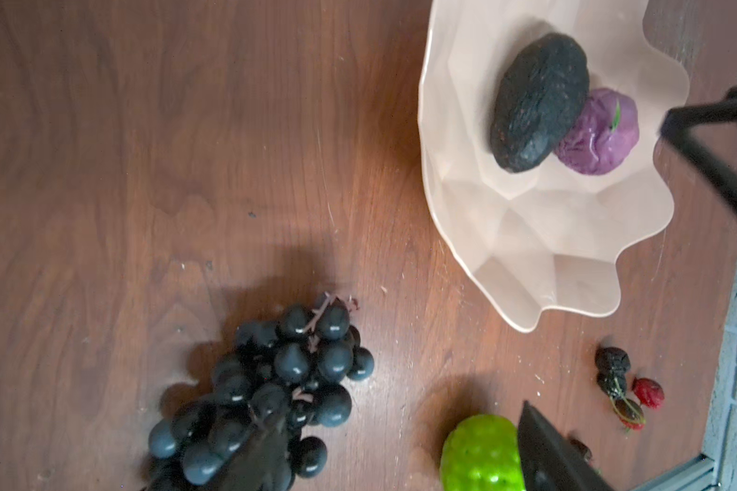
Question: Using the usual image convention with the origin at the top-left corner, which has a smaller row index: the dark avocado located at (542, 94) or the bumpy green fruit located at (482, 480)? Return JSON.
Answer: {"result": "the dark avocado"}

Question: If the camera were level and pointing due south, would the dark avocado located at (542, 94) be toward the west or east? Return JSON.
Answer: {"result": "west"}

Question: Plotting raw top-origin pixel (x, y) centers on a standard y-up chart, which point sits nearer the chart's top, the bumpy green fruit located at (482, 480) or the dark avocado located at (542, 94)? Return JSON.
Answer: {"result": "the bumpy green fruit"}

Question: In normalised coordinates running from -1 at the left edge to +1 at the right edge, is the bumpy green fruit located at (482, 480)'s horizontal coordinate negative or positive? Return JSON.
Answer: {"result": "positive"}

